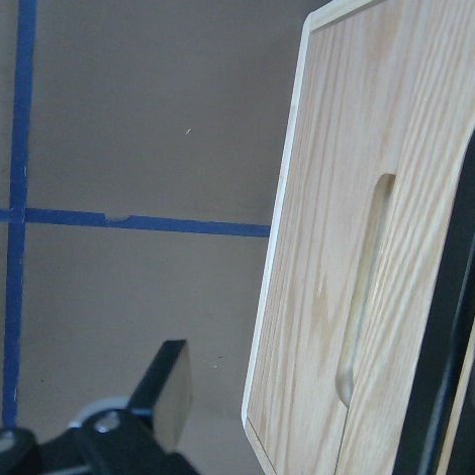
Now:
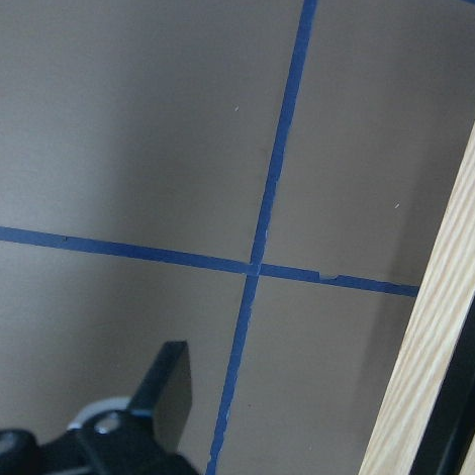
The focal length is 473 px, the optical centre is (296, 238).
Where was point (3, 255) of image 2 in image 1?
out of view
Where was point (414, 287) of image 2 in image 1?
[228, 223]
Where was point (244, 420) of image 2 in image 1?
[39, 400]
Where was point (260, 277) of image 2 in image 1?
[27, 225]
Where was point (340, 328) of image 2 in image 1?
[142, 279]
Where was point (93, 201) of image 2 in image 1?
out of view
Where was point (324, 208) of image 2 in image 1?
[97, 137]
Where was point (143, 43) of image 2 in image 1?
out of view
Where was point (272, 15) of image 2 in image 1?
out of view
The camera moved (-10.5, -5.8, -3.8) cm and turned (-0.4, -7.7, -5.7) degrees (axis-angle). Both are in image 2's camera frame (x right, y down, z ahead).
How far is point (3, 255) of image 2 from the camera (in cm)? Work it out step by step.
Same point in image 1: out of view, so can't triangulate
Depth ≈ 33.2 cm
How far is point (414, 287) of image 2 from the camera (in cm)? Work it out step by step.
Same point in image 1: (228, 223)
Lens distortion: small
Corrected for the turn = (228, 223) rotated by (0.4, 7.7, 5.7) degrees = (294, 216)
Parallax in x = 294 − 414 = -120 px
Pixels from centre = 294 − 296 = -2 px
Depth = (focal length × move right − pixels from centre × move ahead) / parallax = (473 × (-10.5) − (-2) × (-3.8)) / (-120) = (-4966.5 − 7.6) / (-120) = -4974.1 / (-120) = 41.5 cm
